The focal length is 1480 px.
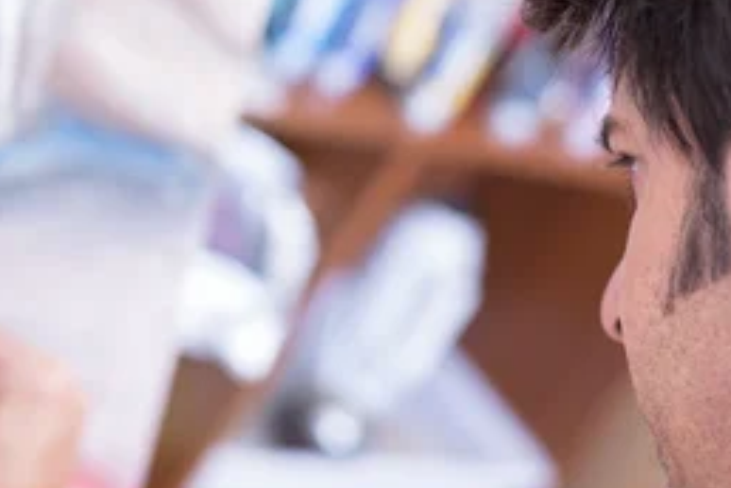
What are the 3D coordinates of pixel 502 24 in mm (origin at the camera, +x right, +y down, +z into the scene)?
(129, -208, 1421)

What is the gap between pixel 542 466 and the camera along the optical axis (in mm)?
1855

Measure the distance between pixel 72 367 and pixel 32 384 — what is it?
0.04 metres

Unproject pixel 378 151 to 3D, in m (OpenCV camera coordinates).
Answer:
(0.01, -0.09, 1.40)

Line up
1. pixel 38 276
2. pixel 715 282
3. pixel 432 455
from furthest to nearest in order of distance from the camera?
pixel 432 455 > pixel 38 276 > pixel 715 282

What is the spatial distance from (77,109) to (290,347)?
0.53 meters

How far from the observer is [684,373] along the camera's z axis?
80 centimetres

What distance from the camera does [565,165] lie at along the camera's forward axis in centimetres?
155

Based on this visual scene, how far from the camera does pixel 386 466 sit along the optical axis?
1655 millimetres

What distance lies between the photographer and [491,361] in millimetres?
1964

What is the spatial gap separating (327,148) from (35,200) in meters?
0.55

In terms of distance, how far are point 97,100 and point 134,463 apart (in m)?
0.28

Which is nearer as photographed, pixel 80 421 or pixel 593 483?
pixel 80 421

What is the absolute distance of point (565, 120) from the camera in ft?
5.10

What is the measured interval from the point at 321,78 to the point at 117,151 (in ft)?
1.23

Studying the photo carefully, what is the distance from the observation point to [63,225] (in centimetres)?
98

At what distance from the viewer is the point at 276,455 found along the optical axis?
1.61 metres

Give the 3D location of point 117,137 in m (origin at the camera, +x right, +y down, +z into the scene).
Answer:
(-0.17, -0.07, 0.99)

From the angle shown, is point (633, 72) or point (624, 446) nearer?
point (633, 72)

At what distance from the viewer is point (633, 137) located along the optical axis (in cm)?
83

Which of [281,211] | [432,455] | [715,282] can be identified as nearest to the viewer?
[715,282]

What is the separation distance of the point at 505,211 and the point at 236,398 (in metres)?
0.65

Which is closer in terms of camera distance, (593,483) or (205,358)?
(205,358)
